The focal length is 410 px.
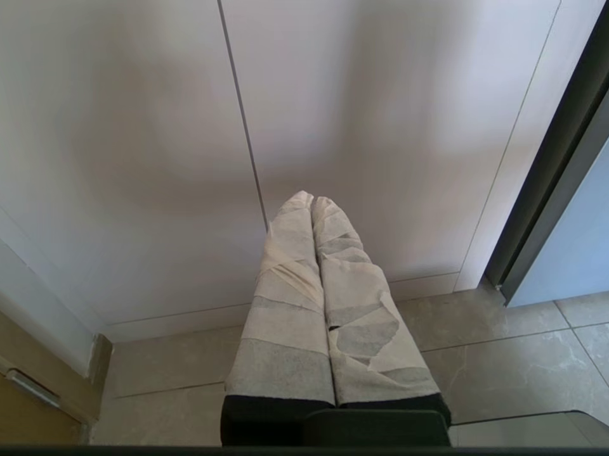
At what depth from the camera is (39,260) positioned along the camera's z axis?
757 mm

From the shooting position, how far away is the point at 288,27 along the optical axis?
54.5 cm

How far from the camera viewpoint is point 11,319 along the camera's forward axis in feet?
2.227

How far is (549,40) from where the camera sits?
644 mm

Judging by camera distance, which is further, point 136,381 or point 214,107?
point 136,381

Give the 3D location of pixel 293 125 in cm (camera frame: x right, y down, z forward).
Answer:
(-2.0, -16.1, 65.9)

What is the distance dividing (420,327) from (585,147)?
0.558m

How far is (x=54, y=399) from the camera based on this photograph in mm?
770

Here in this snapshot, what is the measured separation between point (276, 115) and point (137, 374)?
757 mm

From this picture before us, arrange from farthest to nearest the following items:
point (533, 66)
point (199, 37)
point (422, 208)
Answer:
point (422, 208)
point (533, 66)
point (199, 37)

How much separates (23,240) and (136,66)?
40.6 centimetres

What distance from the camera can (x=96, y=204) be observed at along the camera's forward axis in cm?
69.6

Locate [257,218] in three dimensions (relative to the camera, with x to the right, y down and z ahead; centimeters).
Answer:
(-9.2, -2.0, 80.1)

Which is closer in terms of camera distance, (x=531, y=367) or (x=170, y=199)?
(x=170, y=199)

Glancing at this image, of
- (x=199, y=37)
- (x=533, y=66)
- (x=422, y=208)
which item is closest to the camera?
(x=199, y=37)

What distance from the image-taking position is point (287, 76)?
595mm

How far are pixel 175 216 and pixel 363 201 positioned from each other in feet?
1.172

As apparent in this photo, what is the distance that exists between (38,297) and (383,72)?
2.421 feet

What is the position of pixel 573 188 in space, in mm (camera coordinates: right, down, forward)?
(479, -71, 789)

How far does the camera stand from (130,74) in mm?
547

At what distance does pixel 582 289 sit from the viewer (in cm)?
108.3

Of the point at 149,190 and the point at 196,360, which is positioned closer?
the point at 149,190

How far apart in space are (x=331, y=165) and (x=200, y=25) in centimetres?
31.5
